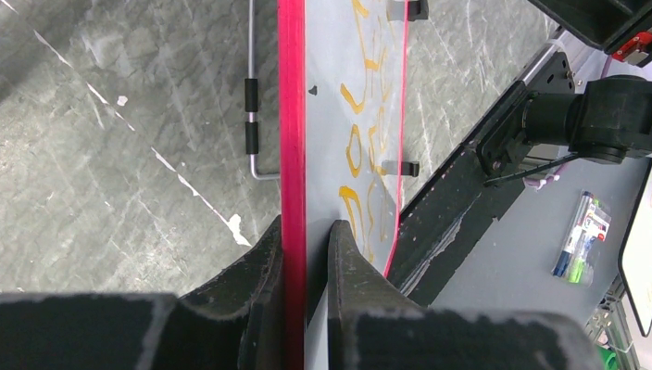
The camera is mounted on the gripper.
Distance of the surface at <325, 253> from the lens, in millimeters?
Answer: 126 millimeters
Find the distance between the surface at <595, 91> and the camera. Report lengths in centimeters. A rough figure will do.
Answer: 41 centimeters
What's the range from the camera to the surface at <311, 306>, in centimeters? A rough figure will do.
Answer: 11 centimeters
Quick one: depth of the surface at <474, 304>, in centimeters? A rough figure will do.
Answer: 53 centimeters
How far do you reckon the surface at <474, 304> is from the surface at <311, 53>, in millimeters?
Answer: 509 millimeters
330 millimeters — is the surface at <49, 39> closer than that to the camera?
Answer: yes
